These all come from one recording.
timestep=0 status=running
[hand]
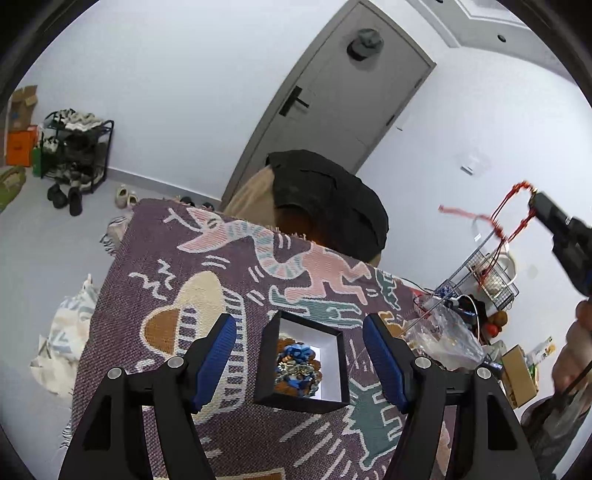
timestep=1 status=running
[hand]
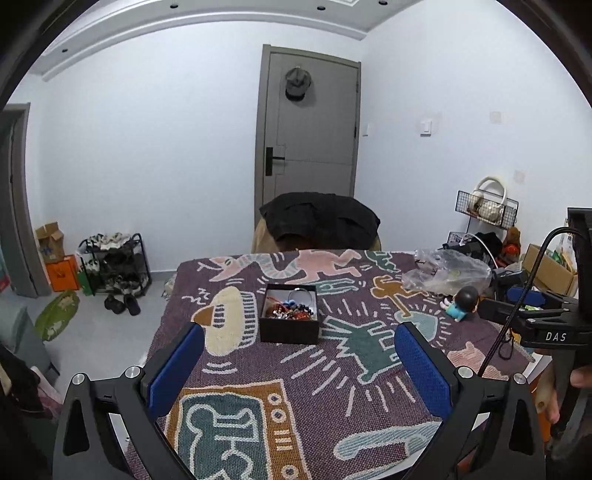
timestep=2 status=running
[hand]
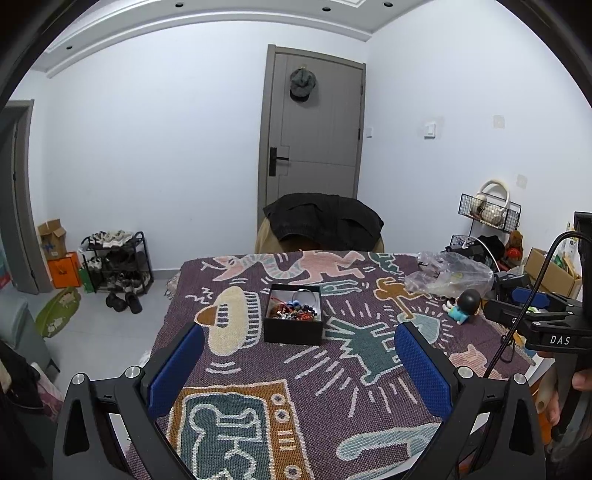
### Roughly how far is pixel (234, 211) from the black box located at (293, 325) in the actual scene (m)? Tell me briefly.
Straight line: 1.60 m.

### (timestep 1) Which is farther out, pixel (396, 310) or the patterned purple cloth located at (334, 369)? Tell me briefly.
The more distant is pixel (396, 310).

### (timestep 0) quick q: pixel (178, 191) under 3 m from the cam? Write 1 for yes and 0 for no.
1

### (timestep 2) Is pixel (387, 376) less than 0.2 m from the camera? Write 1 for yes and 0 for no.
0

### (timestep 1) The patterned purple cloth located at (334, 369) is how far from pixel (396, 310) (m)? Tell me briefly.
The distance is about 0.24 m.

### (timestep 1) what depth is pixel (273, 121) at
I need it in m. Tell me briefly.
Estimated at 1.56 m.

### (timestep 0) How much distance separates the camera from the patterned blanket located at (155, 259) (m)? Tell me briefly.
Around 0.29 m.

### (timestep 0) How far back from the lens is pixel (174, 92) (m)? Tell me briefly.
Around 1.02 m.

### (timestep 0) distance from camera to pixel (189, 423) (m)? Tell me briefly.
0.05 m, roughly.

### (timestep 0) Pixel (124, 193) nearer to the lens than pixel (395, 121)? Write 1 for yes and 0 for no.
1

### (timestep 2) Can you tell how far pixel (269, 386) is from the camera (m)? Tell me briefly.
The camera is 0.31 m from pixel (269, 386).

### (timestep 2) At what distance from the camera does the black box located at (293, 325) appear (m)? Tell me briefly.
0.38 m or so.

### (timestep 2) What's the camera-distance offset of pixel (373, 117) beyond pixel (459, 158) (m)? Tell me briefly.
About 0.69 m further away.

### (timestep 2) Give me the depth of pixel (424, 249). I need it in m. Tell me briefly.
1.23 m, roughly.

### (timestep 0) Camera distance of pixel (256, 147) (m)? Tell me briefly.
1.46 m or so.

